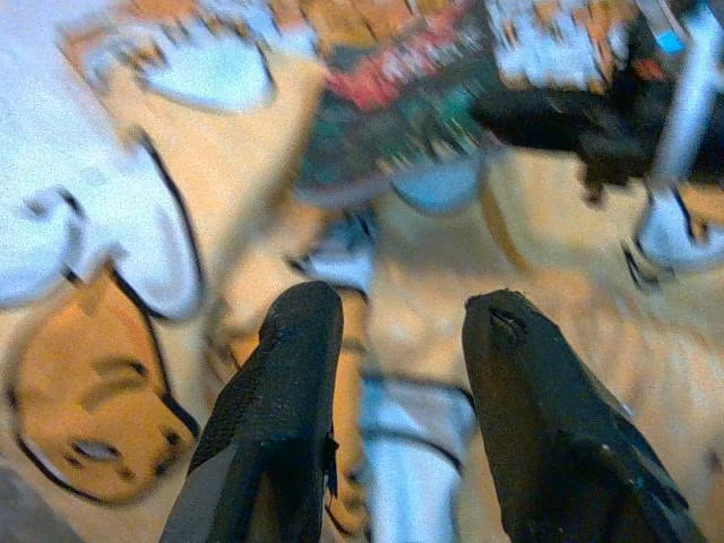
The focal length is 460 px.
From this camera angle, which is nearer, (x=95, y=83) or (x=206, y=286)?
(x=206, y=286)

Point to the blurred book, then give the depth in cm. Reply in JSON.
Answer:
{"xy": [396, 126], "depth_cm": 30.6}

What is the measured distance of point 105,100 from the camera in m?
0.456

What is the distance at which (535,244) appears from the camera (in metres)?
0.358

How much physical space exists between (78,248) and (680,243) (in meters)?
0.448

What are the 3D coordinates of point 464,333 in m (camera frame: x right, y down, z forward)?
(0.022, 0.014, 0.105)

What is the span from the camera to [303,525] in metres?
0.067

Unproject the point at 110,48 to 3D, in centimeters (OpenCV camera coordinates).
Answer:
(-27.0, -23.7, 48.2)

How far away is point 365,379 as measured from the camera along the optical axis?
11.28 inches

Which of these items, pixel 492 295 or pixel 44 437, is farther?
pixel 44 437

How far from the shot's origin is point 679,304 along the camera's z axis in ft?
1.066

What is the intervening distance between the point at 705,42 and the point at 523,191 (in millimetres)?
189

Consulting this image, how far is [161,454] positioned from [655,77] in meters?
0.336

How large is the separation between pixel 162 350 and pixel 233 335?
1.66 inches

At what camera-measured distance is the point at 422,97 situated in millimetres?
307

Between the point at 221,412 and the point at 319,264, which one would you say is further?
the point at 319,264

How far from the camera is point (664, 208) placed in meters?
0.385

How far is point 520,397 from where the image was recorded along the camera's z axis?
7.0 centimetres
